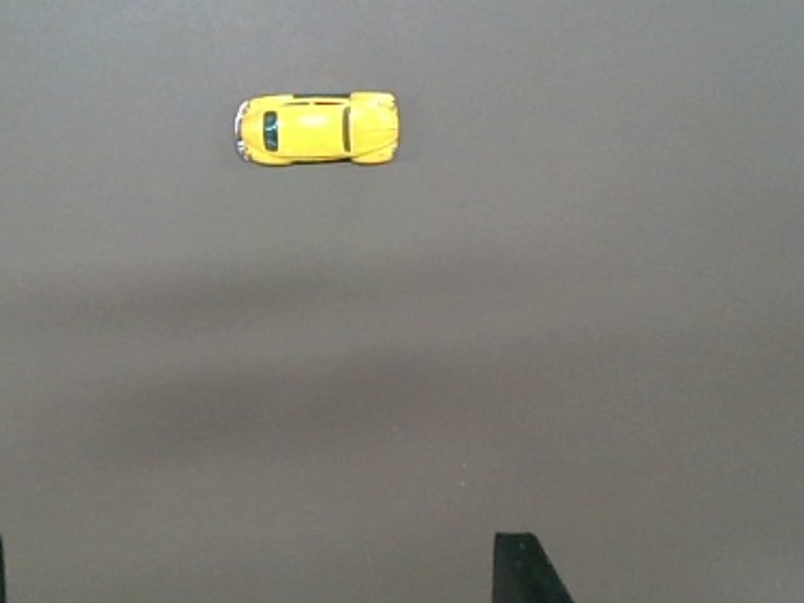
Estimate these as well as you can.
A grasp on the car at (315,127) requires a jaw opening of about 45 mm.
The physical length of the car at (315,127) comes to roughly 108 mm.
The distance from the camera to the car at (315,127) is 542 mm.
